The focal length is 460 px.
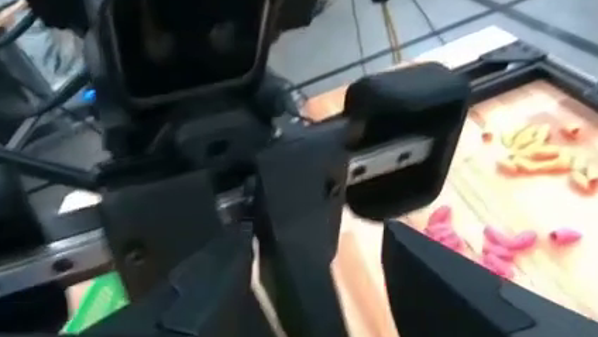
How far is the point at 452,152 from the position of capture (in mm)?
179

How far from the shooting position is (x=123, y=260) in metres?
0.123

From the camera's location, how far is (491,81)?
0.595 meters

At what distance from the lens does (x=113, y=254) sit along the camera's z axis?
12.2 cm

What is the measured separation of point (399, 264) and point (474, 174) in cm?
43.2

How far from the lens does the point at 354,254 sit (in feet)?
1.514

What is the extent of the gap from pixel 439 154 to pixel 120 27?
0.122 metres

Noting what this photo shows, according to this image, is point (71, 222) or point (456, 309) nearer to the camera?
point (456, 309)

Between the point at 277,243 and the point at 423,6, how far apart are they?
336.6cm

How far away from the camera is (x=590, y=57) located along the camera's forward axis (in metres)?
2.077

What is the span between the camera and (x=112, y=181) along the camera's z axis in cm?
13.1

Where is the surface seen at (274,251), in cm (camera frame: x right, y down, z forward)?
(-0.7, 2.3, 12.5)

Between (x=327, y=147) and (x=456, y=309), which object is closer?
(x=456, y=309)

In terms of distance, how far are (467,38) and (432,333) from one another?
2.358ft

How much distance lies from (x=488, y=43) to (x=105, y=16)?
67.0 centimetres

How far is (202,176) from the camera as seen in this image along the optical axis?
0.124m

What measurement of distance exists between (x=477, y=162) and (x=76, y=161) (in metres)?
2.727

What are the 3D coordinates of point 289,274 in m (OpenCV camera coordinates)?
(-0.003, 0.028, 0.120)

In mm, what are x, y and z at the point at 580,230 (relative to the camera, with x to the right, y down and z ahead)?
(241, 53, 401)

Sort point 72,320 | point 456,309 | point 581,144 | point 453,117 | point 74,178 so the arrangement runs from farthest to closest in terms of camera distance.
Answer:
point 74,178
point 581,144
point 72,320
point 453,117
point 456,309

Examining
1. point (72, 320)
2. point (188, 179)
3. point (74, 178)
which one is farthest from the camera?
point (74, 178)

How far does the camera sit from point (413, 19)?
3.037m

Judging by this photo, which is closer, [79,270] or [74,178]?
[79,270]
